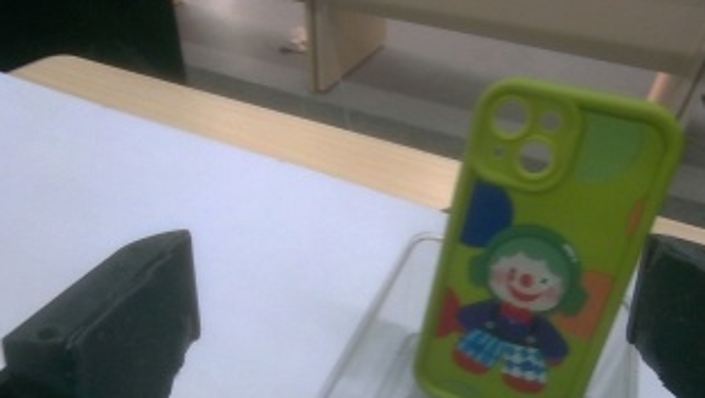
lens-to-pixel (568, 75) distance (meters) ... 2.1
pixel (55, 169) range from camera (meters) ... 0.4
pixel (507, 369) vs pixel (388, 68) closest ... pixel (507, 369)
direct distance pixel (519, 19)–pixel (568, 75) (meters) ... 0.8
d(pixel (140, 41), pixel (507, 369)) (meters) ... 1.5
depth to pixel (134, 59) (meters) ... 1.5
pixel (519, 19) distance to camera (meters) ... 1.4
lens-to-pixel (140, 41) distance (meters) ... 1.5
